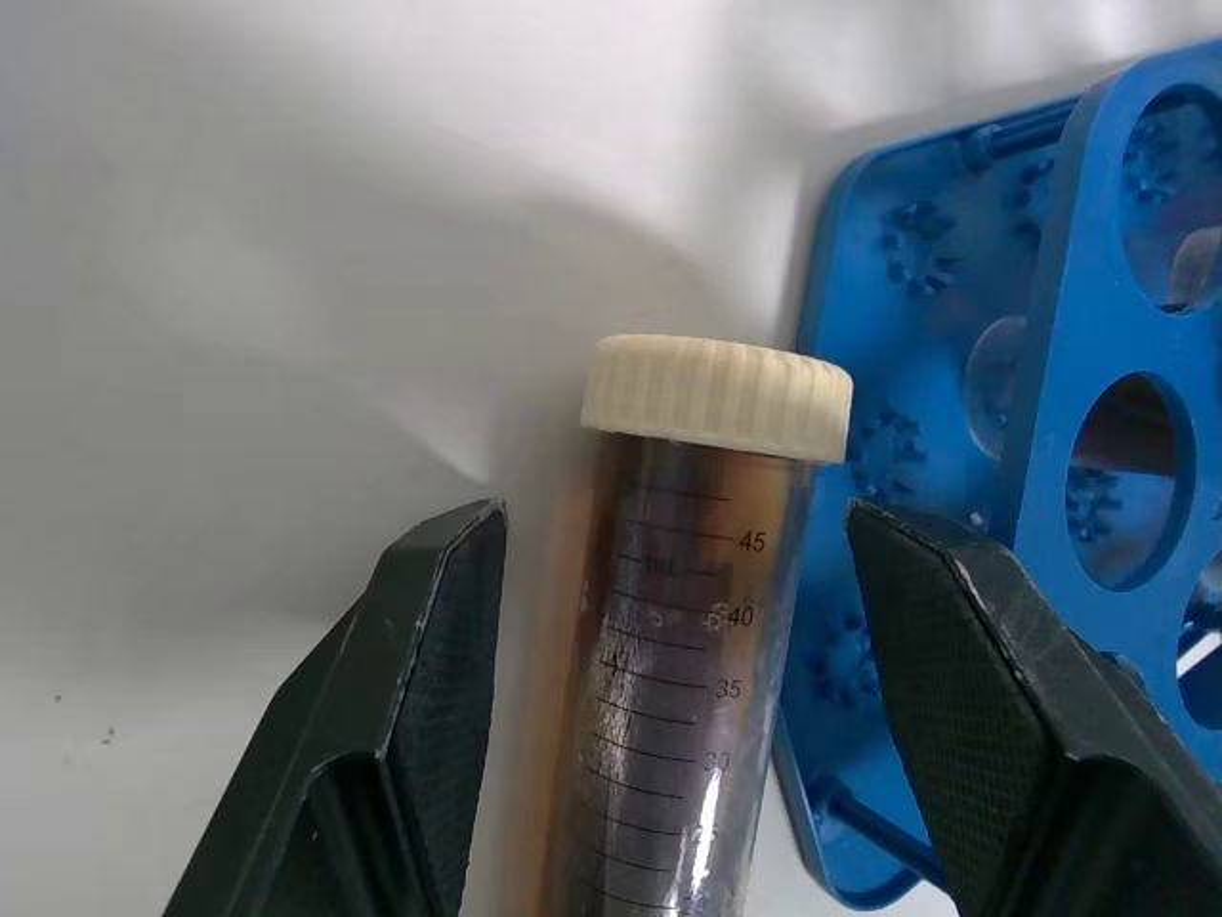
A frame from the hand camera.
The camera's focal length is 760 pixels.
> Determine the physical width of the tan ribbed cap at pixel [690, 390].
1.3 centimetres.
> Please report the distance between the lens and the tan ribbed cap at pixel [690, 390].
9.3 centimetres.
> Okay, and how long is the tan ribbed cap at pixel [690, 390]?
3.4 centimetres.
